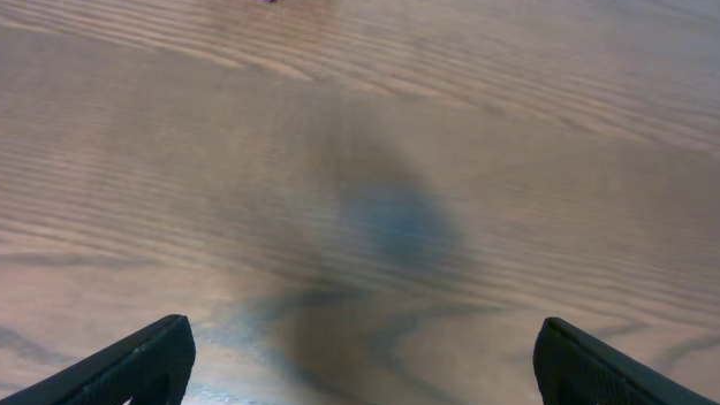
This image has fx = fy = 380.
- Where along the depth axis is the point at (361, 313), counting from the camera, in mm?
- 257 millimeters
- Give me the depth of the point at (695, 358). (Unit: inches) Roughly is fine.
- 11 inches
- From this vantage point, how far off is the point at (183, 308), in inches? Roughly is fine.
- 10 inches
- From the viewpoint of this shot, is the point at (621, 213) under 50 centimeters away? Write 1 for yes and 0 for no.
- 1
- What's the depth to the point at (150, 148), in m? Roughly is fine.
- 0.29 meters
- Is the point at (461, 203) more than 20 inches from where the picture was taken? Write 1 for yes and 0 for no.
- 0
